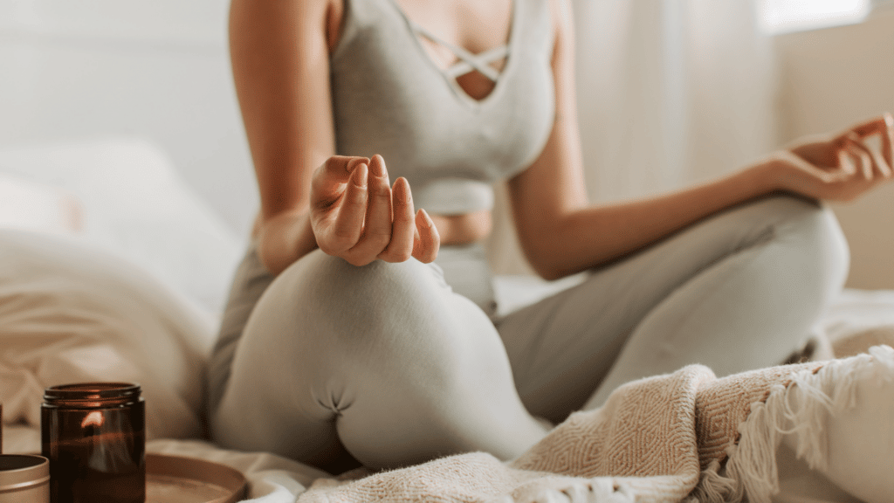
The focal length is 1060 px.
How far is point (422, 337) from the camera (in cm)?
85.0
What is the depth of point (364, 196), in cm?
75.2
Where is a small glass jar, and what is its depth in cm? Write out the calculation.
Location: (95, 442)
Opposite edges: (85, 383), (105, 501)
Apparent span = sqrt((105 - 85)^2 + (501 - 383)^2) = 120 px
Real span ≈ 8.7 cm
Distance from the camera = focal length * real span / apparent span = 1060 * 8.7 / 120 = 76.8 cm
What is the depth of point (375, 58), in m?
1.109
